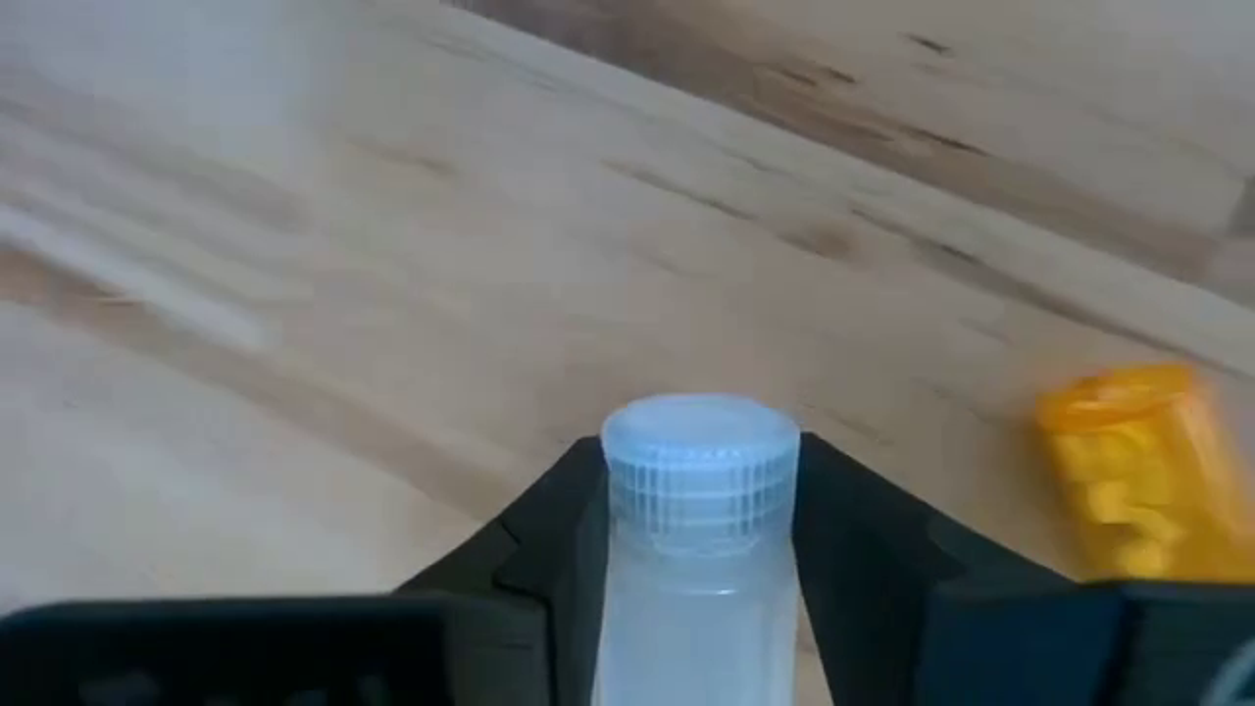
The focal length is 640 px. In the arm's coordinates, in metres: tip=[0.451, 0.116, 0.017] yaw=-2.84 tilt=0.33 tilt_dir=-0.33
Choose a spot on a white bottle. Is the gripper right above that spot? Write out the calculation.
White bottle: pixel (699, 520)
Where the gripper would land: (700, 462)
Gap right in the picture: about 0.001 m
Gap up in the picture: about -0.006 m
Picture right, in the arm's axes = (cos(yaw), sin(yaw)) = (cos(-2.84), sin(-2.84)) = (-0.955, -0.297)
Picture up, in the arm's axes = (-sin(yaw), cos(yaw)) = (0.297, -0.955)
Move = gap right * picture right + gap up * picture up = 0.001 * (-0.955, -0.297) + (-0.006) * (0.297, -0.955) = (-0.003, 0.005) m
Goal = tip + move = (0.451, 0.116) + (-0.003, 0.005) = (0.448, 0.121) m
Distance to move = sqrt((-0.003)^2 + 0.005^2) = 0.006 m
Lined up (within 0.02 m)? 0.006 < 0.02, so yes
